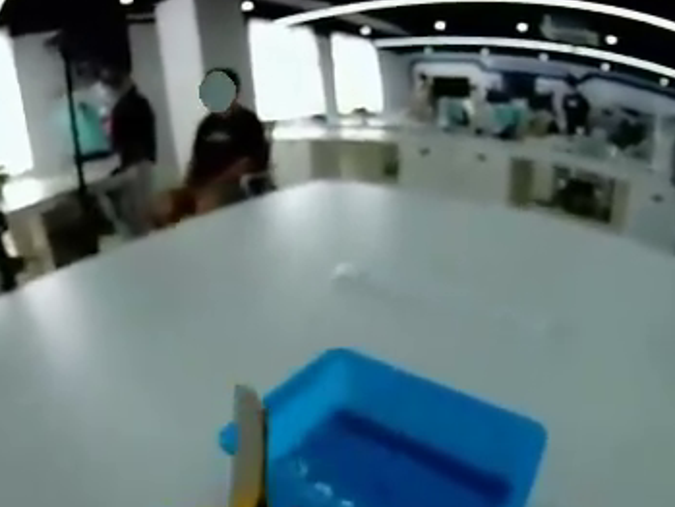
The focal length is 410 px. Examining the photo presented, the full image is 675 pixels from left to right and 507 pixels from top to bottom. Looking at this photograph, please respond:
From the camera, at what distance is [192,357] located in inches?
14.72

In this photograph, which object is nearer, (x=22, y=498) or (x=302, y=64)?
(x=22, y=498)

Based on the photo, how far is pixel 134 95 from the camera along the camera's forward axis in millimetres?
2046

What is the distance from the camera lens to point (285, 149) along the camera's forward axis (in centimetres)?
309.9

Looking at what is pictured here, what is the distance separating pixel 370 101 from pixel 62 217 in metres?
4.683

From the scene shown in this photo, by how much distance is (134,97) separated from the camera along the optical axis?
2.046 meters

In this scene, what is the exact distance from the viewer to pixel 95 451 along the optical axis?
0.244 m

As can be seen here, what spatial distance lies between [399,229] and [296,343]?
1.340 feet

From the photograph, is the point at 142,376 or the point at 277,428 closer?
the point at 277,428

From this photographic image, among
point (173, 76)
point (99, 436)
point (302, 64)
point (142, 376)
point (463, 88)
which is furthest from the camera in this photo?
point (302, 64)

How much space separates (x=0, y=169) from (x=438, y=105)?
4.482 metres

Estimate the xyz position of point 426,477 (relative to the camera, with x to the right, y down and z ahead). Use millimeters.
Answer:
(67, 147, 243)

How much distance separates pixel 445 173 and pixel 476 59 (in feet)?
11.704

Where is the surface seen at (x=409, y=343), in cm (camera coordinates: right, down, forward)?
(7.4, 8.8, 40.2)

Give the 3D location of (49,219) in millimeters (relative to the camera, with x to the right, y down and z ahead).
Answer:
(-1814, -279, 2129)

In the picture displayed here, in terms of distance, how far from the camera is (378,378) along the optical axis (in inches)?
11.06

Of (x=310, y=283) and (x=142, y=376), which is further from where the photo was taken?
(x=310, y=283)

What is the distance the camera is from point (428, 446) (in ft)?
0.865

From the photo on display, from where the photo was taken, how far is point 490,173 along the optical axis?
2.331 meters

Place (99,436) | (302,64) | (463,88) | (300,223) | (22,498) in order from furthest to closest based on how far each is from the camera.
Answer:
(302,64) > (463,88) > (300,223) > (99,436) > (22,498)

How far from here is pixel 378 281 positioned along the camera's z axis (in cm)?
54.2

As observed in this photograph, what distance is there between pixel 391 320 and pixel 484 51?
565.1 centimetres

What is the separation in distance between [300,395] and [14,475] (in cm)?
24.0
